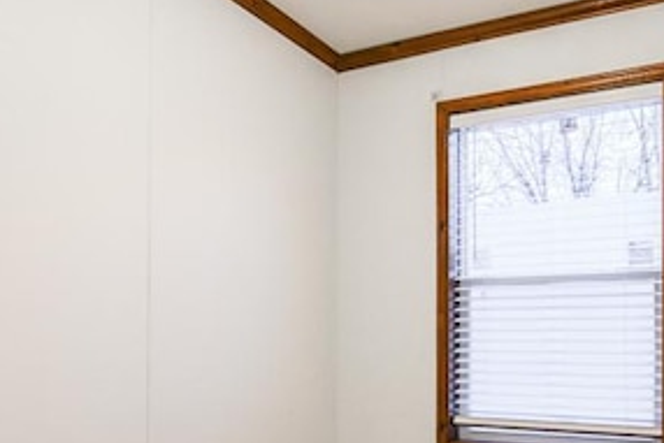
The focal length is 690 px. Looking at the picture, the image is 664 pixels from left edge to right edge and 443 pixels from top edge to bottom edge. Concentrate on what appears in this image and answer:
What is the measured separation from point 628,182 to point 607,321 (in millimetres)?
601

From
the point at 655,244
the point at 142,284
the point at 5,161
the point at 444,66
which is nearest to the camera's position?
the point at 5,161

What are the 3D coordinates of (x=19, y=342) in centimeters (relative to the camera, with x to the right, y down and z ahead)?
(-89, 35, 197)

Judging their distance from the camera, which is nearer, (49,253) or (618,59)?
(49,253)

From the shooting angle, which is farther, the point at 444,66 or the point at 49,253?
the point at 444,66

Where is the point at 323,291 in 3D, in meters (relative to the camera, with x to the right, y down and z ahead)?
(-0.04, 0.36, 3.45)

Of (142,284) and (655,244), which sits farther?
(655,244)

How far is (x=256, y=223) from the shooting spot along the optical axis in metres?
3.02

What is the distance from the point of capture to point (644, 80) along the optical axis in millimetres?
2932

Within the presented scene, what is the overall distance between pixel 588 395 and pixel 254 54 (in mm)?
2086

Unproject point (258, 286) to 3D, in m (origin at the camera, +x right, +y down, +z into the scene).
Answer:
(-0.32, 0.29, 2.99)

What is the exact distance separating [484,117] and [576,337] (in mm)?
1109

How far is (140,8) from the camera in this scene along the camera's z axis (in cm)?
254

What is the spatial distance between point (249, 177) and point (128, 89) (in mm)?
704

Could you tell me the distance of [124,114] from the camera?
241cm

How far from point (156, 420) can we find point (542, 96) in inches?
84.4

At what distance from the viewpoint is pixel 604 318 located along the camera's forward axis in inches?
115

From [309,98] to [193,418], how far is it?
169 centimetres

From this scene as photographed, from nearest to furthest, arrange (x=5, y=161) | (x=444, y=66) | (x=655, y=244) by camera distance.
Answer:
(x=5, y=161) < (x=655, y=244) < (x=444, y=66)

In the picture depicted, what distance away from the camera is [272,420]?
2.98 meters

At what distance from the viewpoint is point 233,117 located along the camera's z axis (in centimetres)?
295

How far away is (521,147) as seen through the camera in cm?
321

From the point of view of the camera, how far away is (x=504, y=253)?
10.4 ft
